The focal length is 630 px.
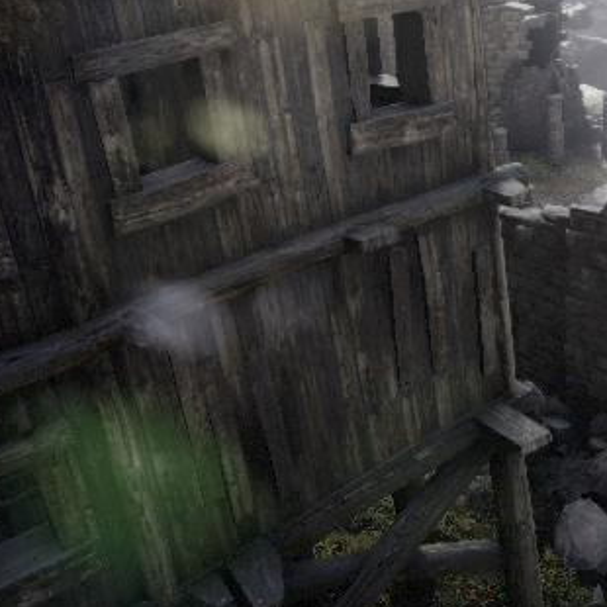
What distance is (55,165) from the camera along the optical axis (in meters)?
4.39

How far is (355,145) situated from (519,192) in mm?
1929

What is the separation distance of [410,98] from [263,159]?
1.92 metres

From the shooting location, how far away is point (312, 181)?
5.73 meters

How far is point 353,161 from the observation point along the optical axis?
593 cm

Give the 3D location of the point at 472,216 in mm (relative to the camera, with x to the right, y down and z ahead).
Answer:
(1778, -970, 7005)

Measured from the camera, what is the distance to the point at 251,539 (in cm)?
649

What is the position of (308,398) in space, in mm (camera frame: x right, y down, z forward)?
(15, 892, 6406)

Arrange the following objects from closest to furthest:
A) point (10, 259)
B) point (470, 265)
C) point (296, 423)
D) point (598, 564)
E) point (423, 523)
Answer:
point (10, 259)
point (296, 423)
point (470, 265)
point (423, 523)
point (598, 564)

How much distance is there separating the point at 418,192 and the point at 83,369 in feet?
12.2

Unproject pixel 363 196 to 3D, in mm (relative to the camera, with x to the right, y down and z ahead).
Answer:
(561, -1051, 6134)

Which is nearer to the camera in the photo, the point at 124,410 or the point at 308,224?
the point at 124,410

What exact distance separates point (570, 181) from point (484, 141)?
24.0 metres

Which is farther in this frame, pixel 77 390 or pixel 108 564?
pixel 108 564

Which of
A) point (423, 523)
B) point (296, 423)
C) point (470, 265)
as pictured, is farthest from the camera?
point (423, 523)

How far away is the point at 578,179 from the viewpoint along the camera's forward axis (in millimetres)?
28621

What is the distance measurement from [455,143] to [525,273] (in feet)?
29.1

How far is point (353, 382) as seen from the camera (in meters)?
6.70

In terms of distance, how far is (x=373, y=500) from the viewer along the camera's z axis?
7278 millimetres

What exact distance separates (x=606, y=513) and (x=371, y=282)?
25.3 feet

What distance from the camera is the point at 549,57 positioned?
101 feet

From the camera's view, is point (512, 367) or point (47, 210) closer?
point (47, 210)

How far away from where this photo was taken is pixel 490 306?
756cm
